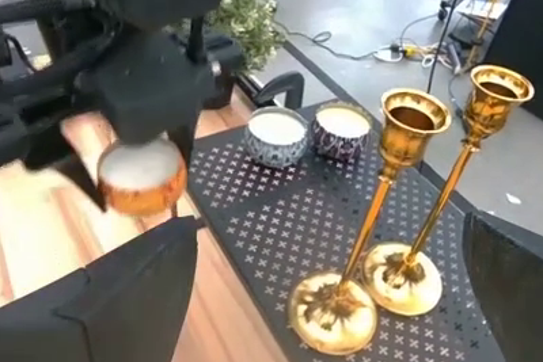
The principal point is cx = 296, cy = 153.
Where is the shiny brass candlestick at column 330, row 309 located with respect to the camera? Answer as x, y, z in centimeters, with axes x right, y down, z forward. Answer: 2.9, 11.5, 32.5
